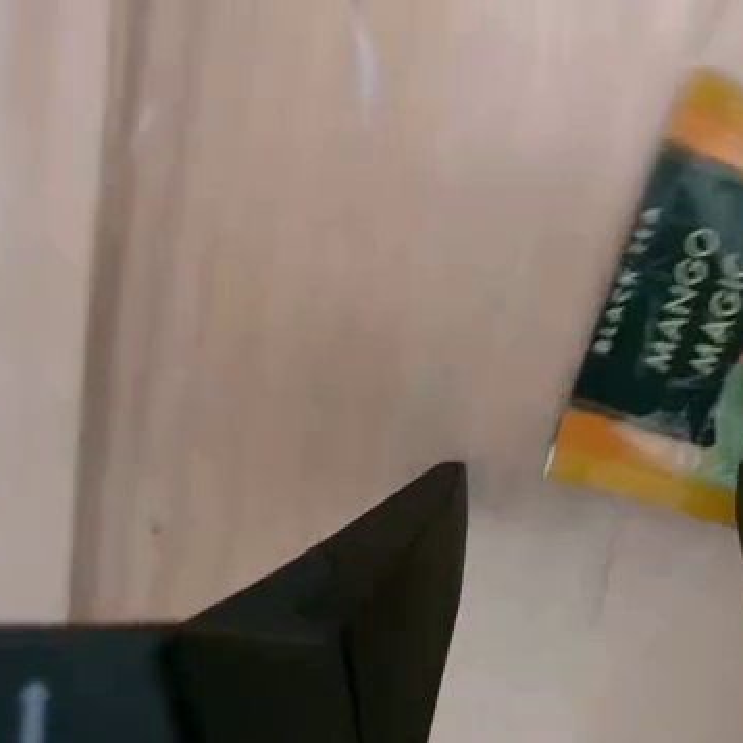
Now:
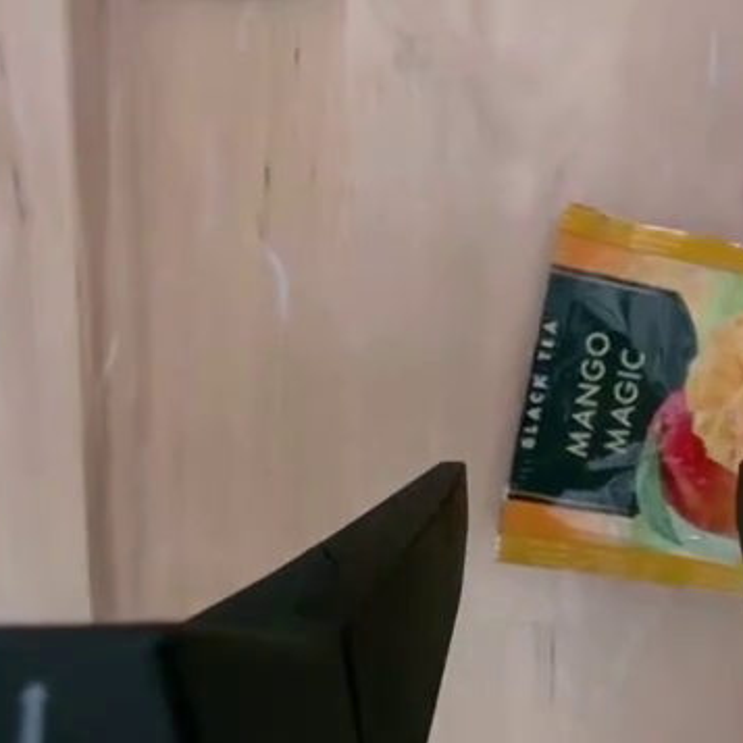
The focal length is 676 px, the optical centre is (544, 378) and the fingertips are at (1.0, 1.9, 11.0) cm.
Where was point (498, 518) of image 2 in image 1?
[554, 430]
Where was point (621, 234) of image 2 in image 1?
out of view
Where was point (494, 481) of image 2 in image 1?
[557, 387]
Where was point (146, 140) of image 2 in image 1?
out of view
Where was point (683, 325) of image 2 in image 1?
out of view
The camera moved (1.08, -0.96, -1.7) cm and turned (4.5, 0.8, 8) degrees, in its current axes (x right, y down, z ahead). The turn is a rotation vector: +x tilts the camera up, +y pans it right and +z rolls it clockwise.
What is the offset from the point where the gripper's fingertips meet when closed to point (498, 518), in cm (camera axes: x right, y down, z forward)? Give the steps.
In image 1: (554, 430)
Lens distortion: small
Without the rotation = (554, 430) rotated by (-4.5, -0.8, -8) degrees = (556, 482)
Disparity in x = 556 - 498 = 58 px
Pixels from centre = 556 - 544 = 12 px
Depth = (focal length × move right - pixels from centre × move ahead) / disparity = (676 × 1.08 - 12 × (-1.7)) / 58 = (730.08 - (-20.4)) / 58 = 750.48 / 58 = 12.9 cm
Right of the camera = (x - centre x) × depth / focal length = (498 - 544) × 12.9 / 676 = -0.9 cm
Down from the camera = (y - centre y) × depth / focal length = (518 - 378) × 12.9 / 676 = 2.7 cm
From the fingertips = (right, down, depth) - fingertips = (-0.9, 2.7, 12.9) - (1.0, 1.9, 11.0) = (-1.9, 0.8, 1.9) cm
Is that point where the fingertips would close? no
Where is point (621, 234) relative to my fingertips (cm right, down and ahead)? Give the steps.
In image 1: out of view, so can't triangulate
Depth ≈ 12.1 cm
Right of the camera = (x - centre x) × depth / focal length = (621 - 544) × 12.1 / 676 = 1.4 cm
Down from the camera = (y - centre y) × depth / focal length = (234 - 378) × 12.1 / 676 = -2.6 cm
From the fingertips = (right, down, depth) - fingertips = (1.4, -2.6, 12.1) - (1.0, 1.9, 11.0) = (0.4, -4.5, 1.1) cm
Is that point where the fingertips would close? no
